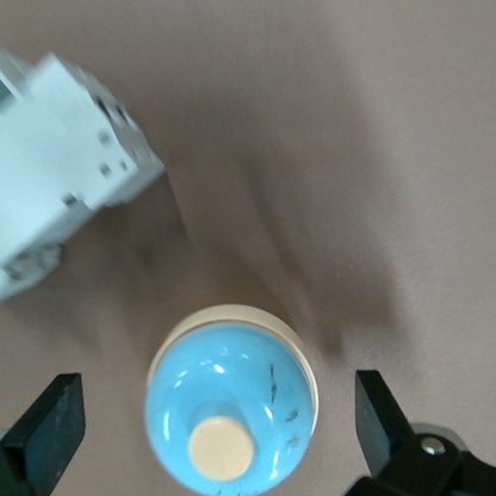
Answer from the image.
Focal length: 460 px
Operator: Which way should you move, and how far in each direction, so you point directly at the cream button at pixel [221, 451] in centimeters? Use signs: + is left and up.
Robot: (-0.2, -0.9)
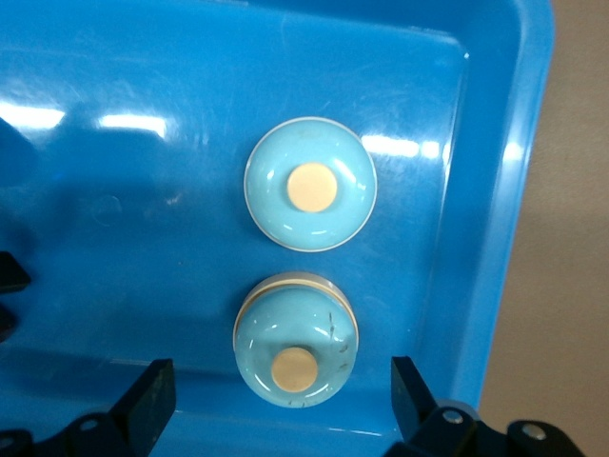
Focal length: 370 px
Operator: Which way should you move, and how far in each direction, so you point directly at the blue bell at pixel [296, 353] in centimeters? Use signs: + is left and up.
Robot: (-0.6, +0.8)
